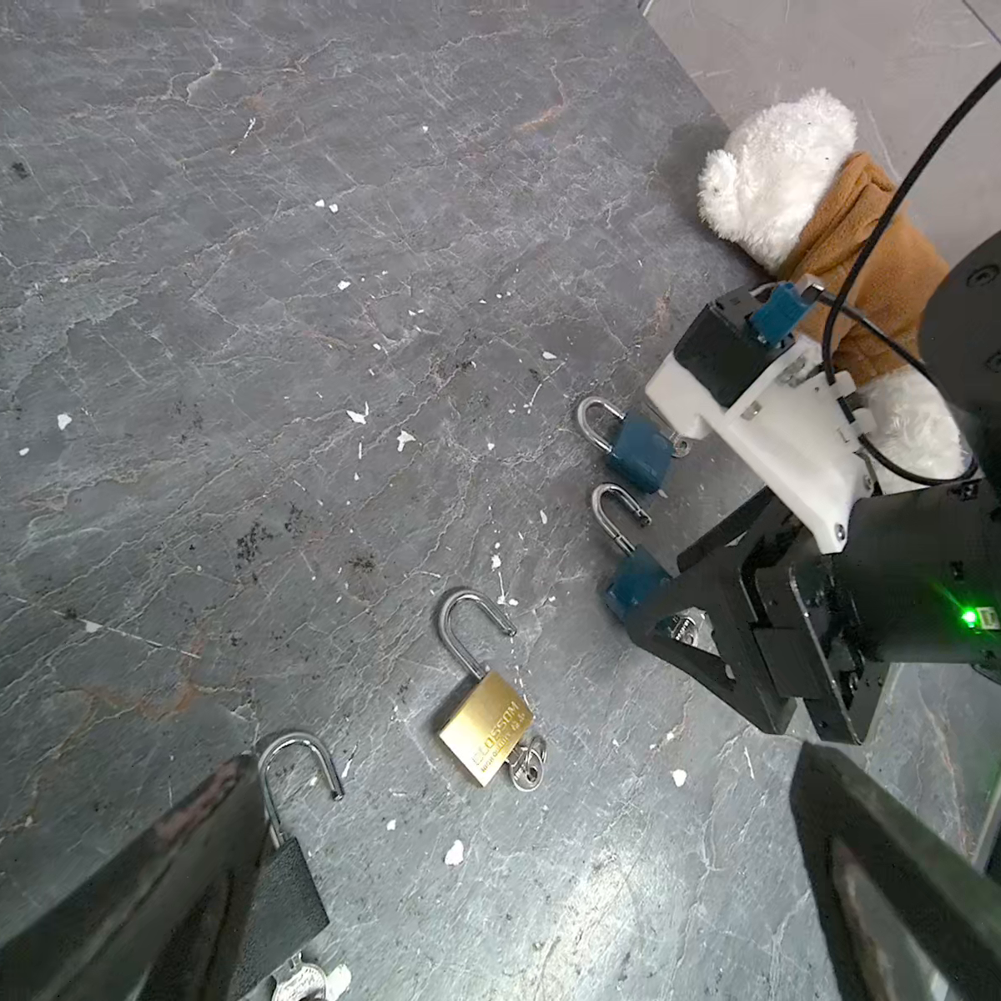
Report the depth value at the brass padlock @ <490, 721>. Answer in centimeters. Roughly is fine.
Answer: 23 centimeters.
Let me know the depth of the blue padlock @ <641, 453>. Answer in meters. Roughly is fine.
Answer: 0.33 meters.
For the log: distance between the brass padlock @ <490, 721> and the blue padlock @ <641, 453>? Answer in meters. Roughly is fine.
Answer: 0.16 meters.
